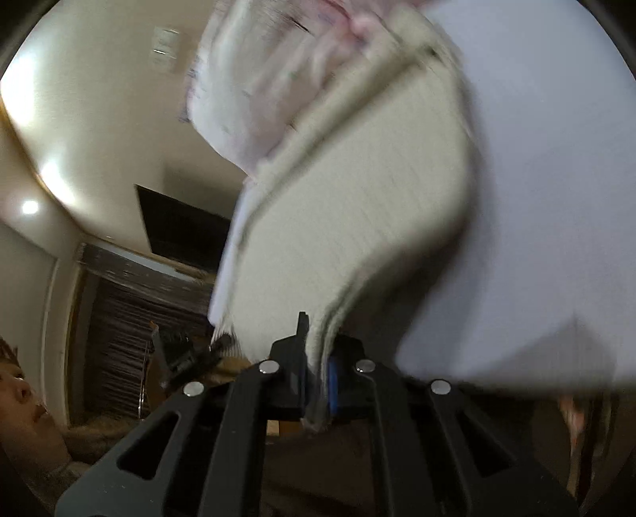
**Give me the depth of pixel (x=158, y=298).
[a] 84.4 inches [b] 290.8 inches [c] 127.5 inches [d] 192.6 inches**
c

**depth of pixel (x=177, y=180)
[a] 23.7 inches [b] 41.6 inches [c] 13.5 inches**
b

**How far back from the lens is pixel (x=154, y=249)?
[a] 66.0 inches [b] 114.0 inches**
a

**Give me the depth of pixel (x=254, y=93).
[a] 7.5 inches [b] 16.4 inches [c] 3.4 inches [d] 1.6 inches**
b

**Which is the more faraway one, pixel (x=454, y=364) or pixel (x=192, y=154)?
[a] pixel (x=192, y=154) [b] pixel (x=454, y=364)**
a

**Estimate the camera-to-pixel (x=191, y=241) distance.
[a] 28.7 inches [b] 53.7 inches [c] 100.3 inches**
b

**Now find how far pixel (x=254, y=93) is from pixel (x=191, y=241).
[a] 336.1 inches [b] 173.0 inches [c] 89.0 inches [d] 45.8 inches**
d

